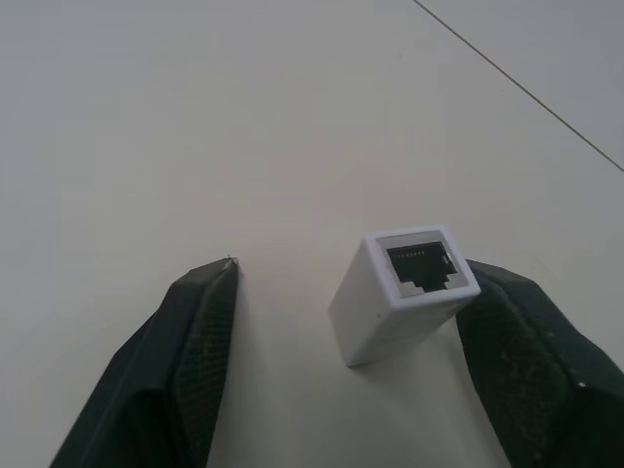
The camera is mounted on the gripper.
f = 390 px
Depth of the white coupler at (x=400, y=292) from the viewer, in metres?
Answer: 0.073
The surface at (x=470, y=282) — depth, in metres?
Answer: 0.074
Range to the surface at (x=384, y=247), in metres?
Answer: 0.076
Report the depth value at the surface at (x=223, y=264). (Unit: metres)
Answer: 0.091
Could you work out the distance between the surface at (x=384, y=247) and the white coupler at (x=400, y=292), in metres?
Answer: 0.009
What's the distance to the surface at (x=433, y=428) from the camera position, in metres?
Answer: 0.090
